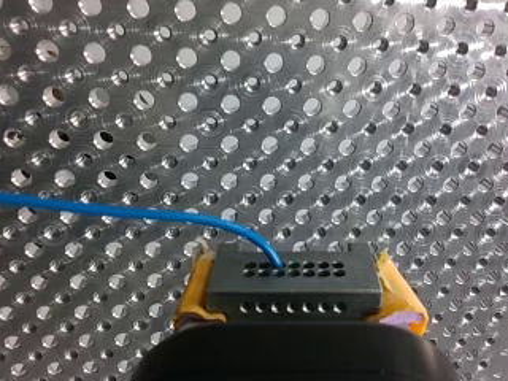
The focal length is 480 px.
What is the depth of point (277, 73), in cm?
22.7
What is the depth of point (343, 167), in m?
0.251
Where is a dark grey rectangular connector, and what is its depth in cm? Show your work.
Pixel: (324, 286)
Endpoints: (210, 282), (378, 282)
Apparent size = 378 − 210 = 168 px
Physical size ≈ 4.0 cm
Depth = focal length × physical size / apparent size = 480 × 4.0 / 168 = 11.4 cm
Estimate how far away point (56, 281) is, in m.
0.260
